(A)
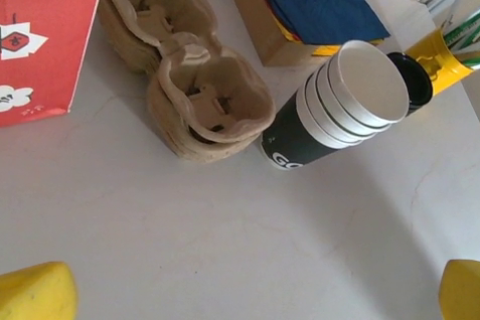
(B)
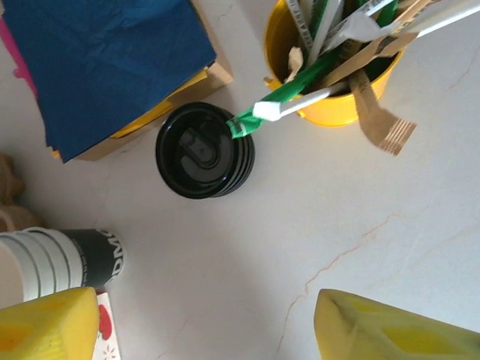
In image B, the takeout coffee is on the left.
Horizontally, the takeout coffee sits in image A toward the right.
